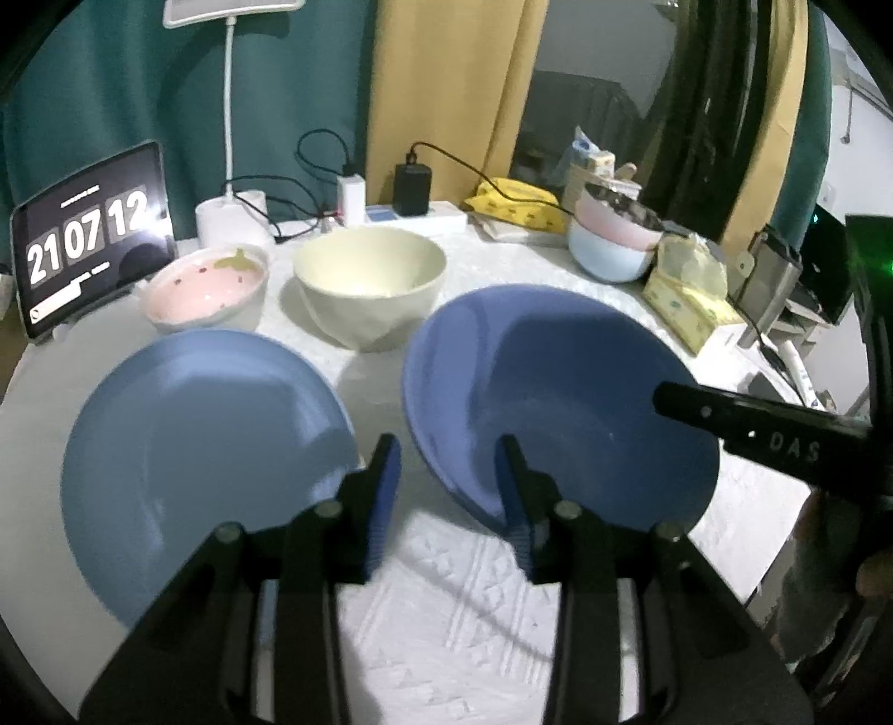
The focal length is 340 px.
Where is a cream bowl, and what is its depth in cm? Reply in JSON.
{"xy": [369, 279], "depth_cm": 30.7}
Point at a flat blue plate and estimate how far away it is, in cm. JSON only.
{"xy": [201, 458], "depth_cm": 16.6}
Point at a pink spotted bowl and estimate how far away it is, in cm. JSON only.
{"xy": [207, 290], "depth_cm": 26.5}
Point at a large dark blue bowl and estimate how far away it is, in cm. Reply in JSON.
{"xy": [558, 402], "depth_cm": 22.5}
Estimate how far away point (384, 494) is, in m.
0.09
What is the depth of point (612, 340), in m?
0.21
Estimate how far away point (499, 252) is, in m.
0.43
